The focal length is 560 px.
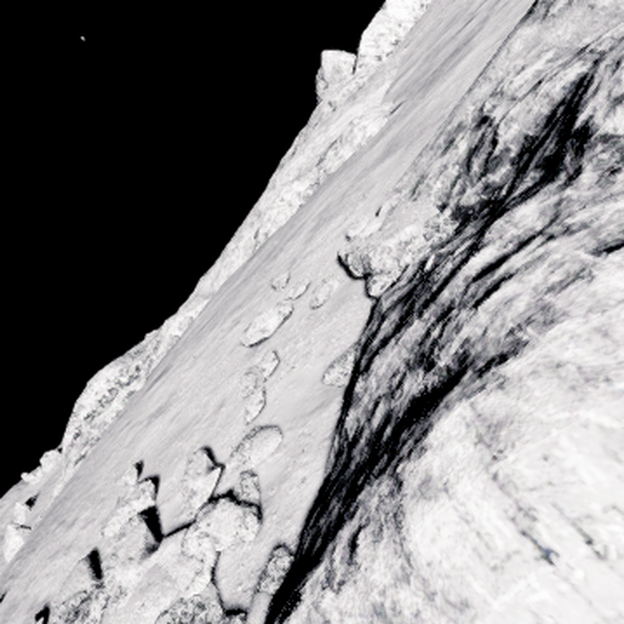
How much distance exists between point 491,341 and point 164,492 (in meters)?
7.16

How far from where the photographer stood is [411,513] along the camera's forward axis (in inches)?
149

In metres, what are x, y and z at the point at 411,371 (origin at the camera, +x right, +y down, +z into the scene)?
(0.85, 0.56, 5.22)

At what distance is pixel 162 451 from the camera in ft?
35.9

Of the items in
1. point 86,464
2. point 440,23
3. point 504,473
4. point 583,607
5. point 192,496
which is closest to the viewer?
point 583,607

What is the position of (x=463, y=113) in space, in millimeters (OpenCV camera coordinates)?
(2584, -3497, 10961)

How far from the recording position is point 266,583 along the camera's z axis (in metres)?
6.06

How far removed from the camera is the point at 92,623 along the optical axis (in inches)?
283

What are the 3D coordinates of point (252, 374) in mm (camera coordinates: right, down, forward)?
(-1115, 1156, 9967)

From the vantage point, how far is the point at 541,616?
3.03 meters

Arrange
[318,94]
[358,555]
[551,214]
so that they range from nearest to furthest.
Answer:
[358,555] < [551,214] < [318,94]

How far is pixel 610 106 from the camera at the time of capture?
5.64 m

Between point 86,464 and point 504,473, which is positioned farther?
point 86,464

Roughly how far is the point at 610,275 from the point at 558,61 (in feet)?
21.5

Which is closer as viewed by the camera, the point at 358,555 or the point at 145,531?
the point at 358,555

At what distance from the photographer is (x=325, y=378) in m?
8.40

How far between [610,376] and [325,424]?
484cm

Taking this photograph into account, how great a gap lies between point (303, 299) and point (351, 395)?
4817 mm

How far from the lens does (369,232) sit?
10470 mm

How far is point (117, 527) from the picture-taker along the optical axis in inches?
364

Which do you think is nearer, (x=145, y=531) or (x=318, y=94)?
(x=145, y=531)

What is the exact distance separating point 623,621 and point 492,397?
52.3 inches

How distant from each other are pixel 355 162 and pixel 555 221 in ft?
36.3
